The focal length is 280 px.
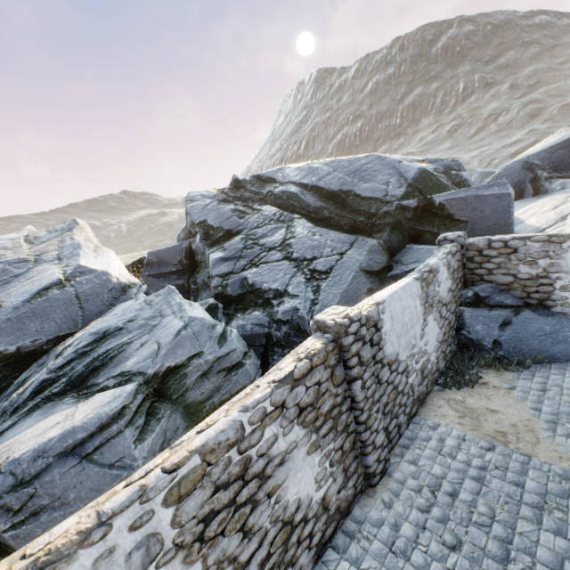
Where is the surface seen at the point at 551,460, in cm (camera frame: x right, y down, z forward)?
(454, 300, 486)

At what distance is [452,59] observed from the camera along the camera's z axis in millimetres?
67000

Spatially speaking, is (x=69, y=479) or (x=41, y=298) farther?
(x=41, y=298)

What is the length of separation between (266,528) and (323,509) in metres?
1.19

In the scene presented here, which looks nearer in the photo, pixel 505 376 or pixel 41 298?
pixel 505 376

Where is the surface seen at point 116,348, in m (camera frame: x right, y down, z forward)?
(-4.44, 1.68, 7.50)

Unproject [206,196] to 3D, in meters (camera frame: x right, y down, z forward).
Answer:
(-4.10, -4.61, 14.83)

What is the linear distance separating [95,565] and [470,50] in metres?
95.7

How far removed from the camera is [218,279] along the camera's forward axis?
33.9 ft

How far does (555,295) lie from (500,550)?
6320mm

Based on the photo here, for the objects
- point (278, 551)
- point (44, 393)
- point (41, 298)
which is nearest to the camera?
point (278, 551)

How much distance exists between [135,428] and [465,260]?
30.9 ft

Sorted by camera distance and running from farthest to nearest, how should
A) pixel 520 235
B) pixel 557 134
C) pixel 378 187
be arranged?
pixel 557 134 → pixel 378 187 → pixel 520 235

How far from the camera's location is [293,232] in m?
10.9

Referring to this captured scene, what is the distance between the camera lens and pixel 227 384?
7648 mm

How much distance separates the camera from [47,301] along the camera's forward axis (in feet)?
30.6

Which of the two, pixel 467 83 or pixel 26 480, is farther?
pixel 467 83

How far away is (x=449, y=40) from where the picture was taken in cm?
6919

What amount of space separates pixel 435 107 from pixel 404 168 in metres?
67.9

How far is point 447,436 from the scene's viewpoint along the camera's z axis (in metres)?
5.76

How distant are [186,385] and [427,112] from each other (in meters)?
78.5

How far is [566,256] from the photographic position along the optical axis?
700 centimetres

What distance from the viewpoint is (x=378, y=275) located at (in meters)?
9.73
